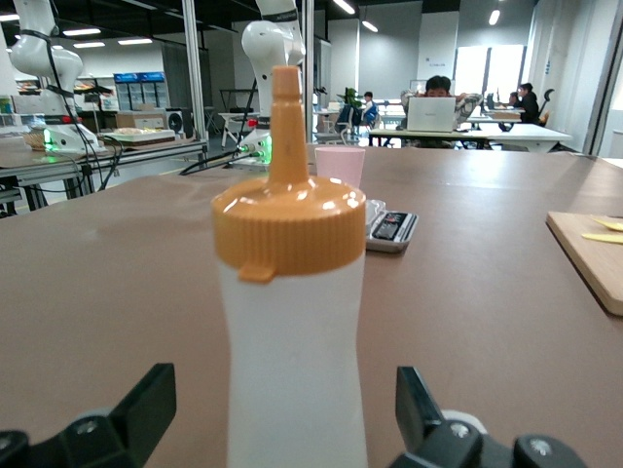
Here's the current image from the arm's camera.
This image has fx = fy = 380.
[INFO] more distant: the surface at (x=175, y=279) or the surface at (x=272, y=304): The surface at (x=175, y=279)
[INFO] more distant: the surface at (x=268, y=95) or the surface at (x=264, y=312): The surface at (x=268, y=95)
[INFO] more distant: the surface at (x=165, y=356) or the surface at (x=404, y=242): The surface at (x=404, y=242)
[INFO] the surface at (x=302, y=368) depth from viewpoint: 129 mm
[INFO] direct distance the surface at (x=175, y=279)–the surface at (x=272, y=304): 334 mm
